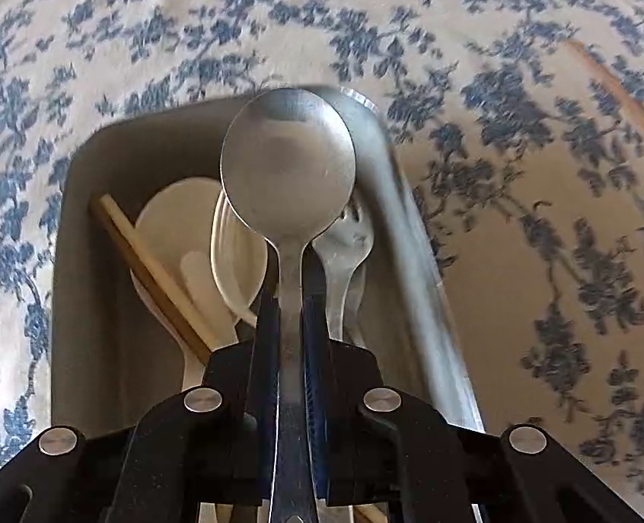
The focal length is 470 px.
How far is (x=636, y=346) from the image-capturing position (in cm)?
17.8

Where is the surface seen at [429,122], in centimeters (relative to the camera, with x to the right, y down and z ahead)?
(5.8, -7.2, 23.5)

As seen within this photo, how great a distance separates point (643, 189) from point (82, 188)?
278 mm

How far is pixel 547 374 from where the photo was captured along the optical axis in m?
0.176

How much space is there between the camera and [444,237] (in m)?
0.205

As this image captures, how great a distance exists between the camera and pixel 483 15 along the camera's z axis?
0.917 ft

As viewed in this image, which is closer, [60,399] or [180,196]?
[60,399]

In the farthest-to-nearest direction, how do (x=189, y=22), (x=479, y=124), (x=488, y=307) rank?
1. (x=189, y=22)
2. (x=479, y=124)
3. (x=488, y=307)

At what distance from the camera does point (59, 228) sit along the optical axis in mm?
145

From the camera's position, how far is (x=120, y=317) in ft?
0.592

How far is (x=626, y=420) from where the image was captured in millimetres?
164

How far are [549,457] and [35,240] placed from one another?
23.1cm

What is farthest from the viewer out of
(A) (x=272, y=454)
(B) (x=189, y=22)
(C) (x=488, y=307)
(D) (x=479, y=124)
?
(B) (x=189, y=22)

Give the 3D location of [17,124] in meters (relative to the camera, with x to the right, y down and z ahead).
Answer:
(-0.191, -0.080, 0.239)

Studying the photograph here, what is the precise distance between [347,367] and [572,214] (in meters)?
0.168

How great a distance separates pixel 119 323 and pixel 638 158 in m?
0.285

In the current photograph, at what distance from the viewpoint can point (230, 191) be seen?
13.7 centimetres

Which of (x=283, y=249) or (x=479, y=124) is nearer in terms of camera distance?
(x=283, y=249)

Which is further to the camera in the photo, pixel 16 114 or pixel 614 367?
pixel 16 114

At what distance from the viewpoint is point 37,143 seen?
23.2cm

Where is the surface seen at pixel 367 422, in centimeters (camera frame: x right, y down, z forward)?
(0.8, 3.0, 8.2)

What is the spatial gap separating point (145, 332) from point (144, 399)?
0.029m

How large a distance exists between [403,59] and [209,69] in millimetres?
116
